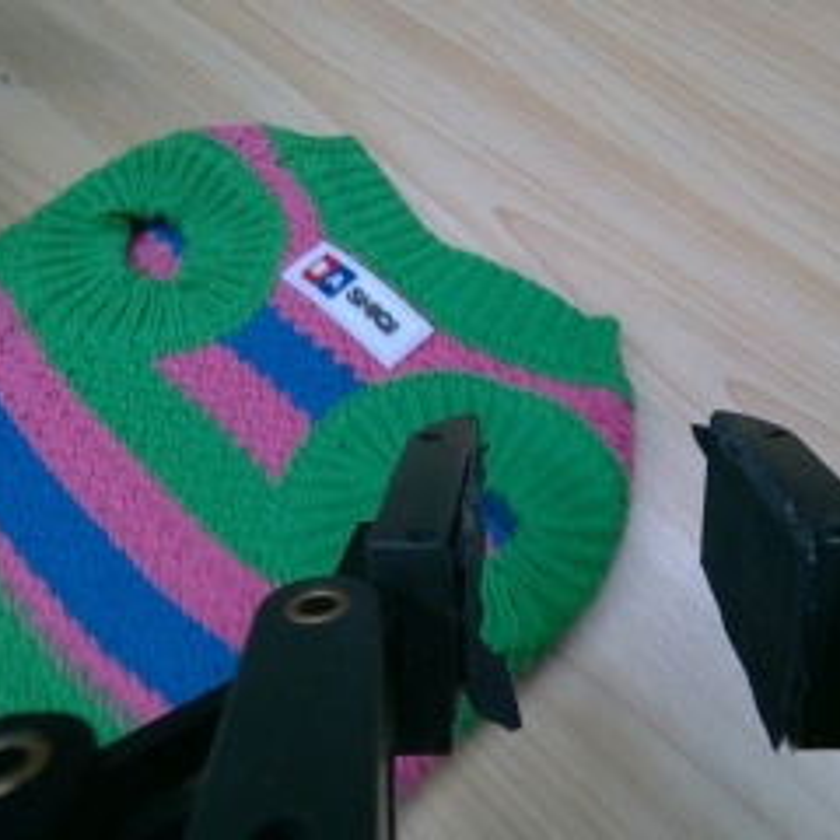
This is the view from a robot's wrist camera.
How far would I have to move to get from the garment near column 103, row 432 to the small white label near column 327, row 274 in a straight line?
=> 6.0cm.
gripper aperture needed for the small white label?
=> 1.4cm.
